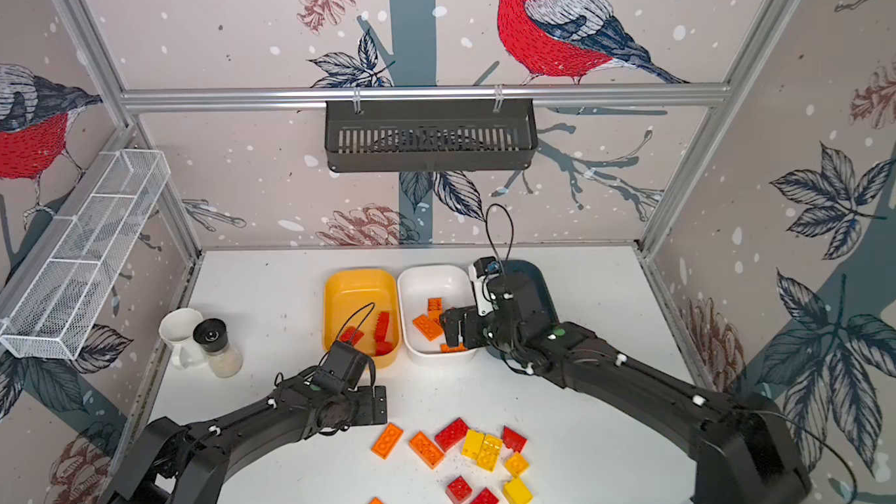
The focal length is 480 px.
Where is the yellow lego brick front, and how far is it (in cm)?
(517, 494), 82.7 cm
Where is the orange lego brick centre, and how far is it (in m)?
(421, 443), 0.898 m
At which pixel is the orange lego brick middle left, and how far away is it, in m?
(388, 438), 0.903 m
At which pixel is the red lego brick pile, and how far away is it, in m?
(447, 438), 0.892 m
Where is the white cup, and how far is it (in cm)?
(177, 328), 95.8 cm
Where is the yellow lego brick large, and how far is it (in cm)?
(486, 449), 88.5 cm
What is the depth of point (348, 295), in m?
1.116
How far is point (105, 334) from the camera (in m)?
0.926
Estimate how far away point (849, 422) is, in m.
0.701
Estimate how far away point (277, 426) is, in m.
0.567
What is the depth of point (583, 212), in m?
1.206
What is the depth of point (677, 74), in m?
0.935
